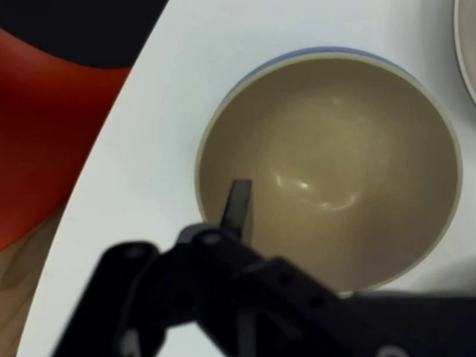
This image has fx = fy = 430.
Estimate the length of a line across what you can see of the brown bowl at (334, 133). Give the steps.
Physical span ~ 14.3 cm
Edge pixels: (221, 104), (449, 222)
Span in the image = sqrt((449 - 221)**2 + (222 - 104)**2) = 257 px
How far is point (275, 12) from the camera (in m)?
0.30
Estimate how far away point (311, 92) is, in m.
0.28
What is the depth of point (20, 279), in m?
0.65
